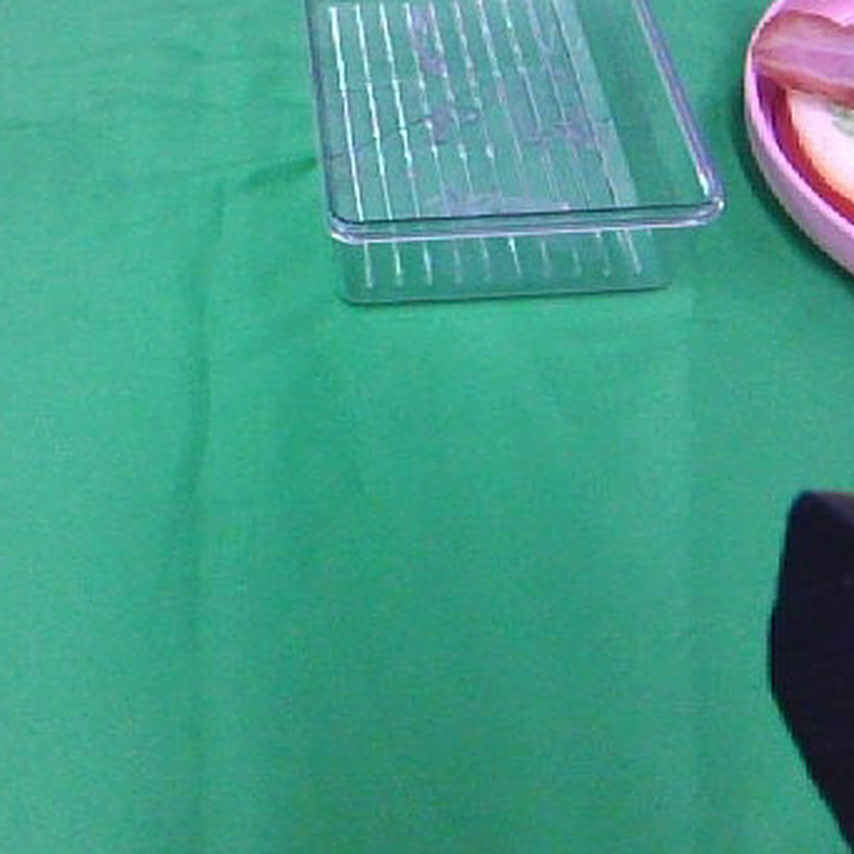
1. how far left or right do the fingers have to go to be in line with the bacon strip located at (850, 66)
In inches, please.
Right 8.7 in.
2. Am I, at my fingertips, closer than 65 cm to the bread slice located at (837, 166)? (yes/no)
Yes.
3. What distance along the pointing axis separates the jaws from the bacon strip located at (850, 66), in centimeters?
About 36.9 cm.
